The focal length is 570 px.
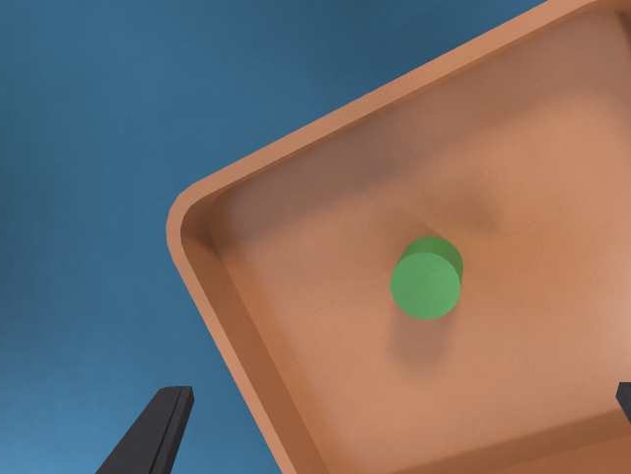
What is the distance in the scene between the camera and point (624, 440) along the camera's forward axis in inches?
6.54

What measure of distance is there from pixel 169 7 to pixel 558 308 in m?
0.152

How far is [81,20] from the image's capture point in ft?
0.631

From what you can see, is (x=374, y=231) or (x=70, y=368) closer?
(x=374, y=231)

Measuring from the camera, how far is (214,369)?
0.208m

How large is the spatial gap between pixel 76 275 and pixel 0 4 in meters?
0.096

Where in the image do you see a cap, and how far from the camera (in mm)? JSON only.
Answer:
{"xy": [427, 277], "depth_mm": 154}

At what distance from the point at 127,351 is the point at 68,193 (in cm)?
6.2

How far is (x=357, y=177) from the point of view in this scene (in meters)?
0.174

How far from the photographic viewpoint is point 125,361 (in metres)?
0.219

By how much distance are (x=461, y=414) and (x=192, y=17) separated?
0.502 ft

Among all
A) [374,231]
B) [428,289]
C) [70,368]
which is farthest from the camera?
[70,368]

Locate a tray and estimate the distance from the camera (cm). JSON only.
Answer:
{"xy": [548, 235], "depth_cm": 16.2}

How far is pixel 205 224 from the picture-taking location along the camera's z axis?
19.0 cm

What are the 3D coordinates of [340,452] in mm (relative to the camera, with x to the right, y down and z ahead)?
(9, 75, 198)

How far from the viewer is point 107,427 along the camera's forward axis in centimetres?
22.9

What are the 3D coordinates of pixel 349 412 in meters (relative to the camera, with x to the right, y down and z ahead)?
(0.012, 0.060, 0.193)

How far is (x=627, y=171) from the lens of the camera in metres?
0.152
